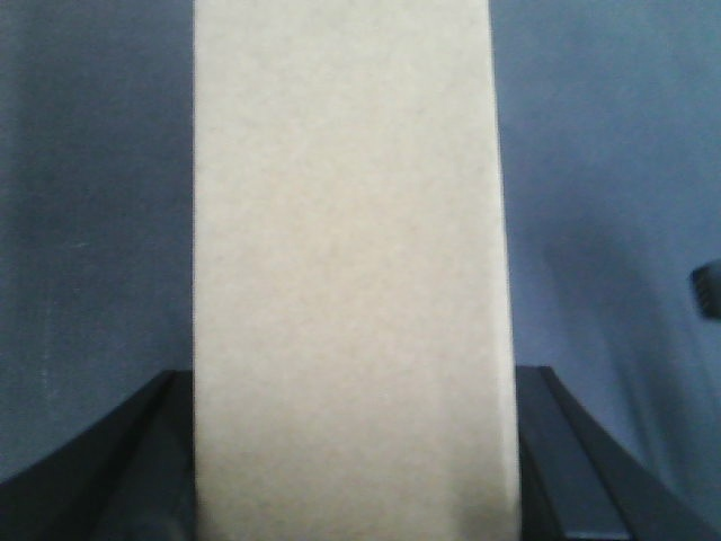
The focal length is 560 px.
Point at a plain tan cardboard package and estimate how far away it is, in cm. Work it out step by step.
Pixel: (356, 410)
Opposite edges: (196, 270), (505, 270)
Apparent size = 505 − 196 = 309 px
Physical size ≈ 4.4 cm
Depth = focal length × physical size / apparent size = 560 × 4.4 / 309 = 8.0 cm
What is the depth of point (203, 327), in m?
0.081
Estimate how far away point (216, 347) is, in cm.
8.0
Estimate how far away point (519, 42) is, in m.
0.555
